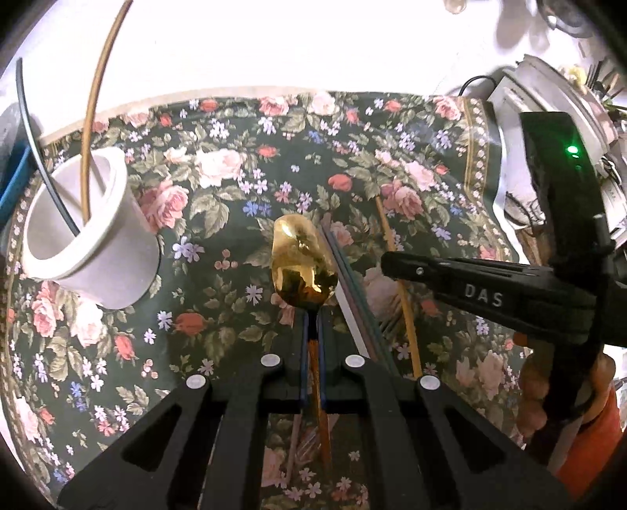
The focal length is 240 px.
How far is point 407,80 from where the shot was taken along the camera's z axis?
0.970 feet

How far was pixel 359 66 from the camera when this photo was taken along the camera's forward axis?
26.8 cm

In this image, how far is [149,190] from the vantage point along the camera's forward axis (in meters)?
0.19

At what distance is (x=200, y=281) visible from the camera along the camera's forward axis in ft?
0.57

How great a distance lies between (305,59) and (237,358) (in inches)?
13.66

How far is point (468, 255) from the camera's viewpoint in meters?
0.25

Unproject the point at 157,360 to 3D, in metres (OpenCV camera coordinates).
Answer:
(-0.115, 0.079, 0.137)

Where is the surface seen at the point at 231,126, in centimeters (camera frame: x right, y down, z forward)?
(-9.9, -15.2, 25.1)

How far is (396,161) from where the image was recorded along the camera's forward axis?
0.30 m

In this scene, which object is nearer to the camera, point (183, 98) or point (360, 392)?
point (360, 392)

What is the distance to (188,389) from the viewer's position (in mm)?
62

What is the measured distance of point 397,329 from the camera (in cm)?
19.0

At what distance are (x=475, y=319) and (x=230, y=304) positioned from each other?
246mm

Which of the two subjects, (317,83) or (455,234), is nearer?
(455,234)

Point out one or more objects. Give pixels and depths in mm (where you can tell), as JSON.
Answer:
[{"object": "gold spoon", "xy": [301, 266], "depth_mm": 113}, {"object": "floral cloth", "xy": [219, 203], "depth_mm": 206}, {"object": "white cup", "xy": [91, 239]}, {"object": "thin brown stick", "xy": [87, 136]}]

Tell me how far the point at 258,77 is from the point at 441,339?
1.228 ft

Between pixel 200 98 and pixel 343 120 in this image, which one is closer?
pixel 200 98

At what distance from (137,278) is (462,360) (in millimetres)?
291
